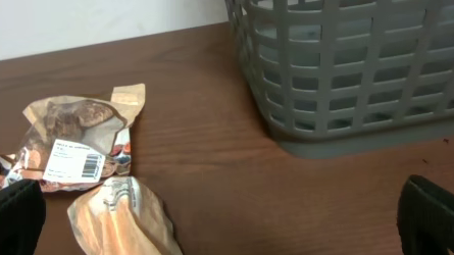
Query: how wide the barcode label is? Tell me briefly.
Result: 49 millimeters
Query: If you stretched a string from the pale tan packet seen at (127, 226) straight to the tabletop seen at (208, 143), how long would it be? Tell me briefly.
Result: Around 154 millimeters, point to point.
